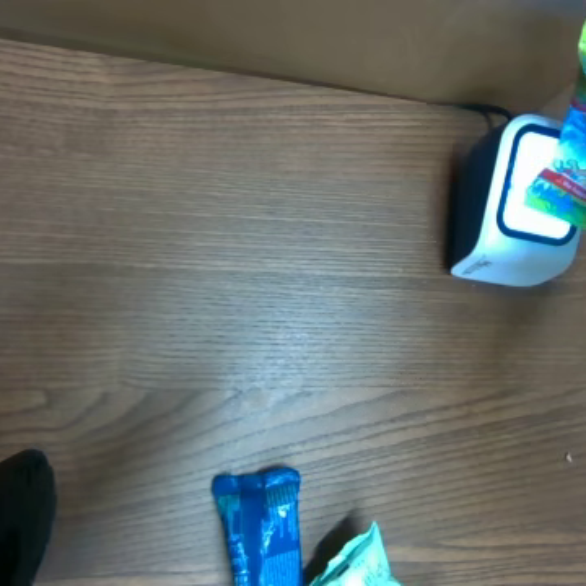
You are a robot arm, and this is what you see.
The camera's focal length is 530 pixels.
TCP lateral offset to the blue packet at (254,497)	4.9 cm to the left
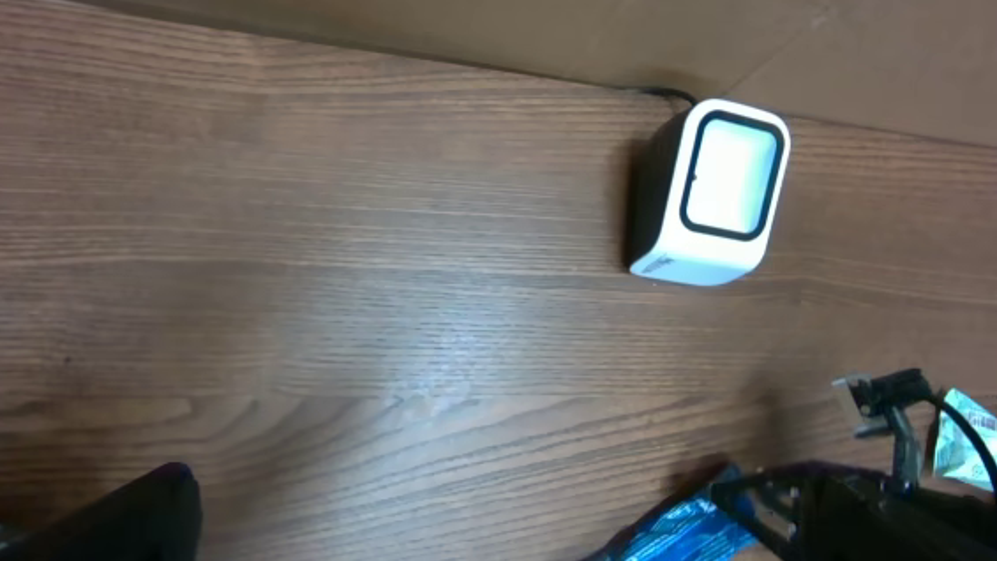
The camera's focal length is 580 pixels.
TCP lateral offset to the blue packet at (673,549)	13.1 cm to the right
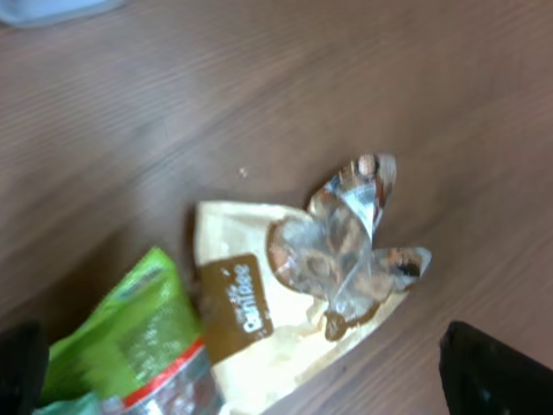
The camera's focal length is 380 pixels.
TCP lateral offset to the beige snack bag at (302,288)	4.9 cm to the right
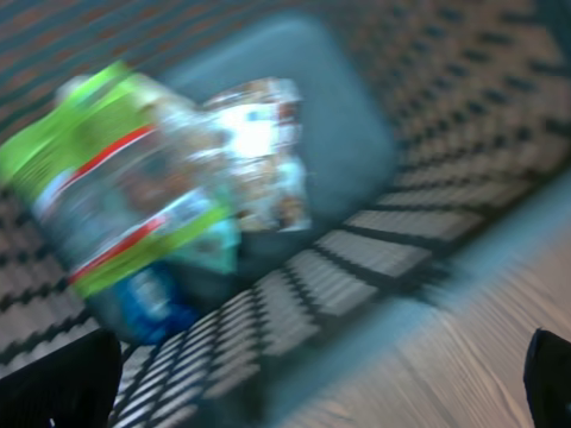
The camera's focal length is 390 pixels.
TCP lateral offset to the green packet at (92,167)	20.3 cm to the left
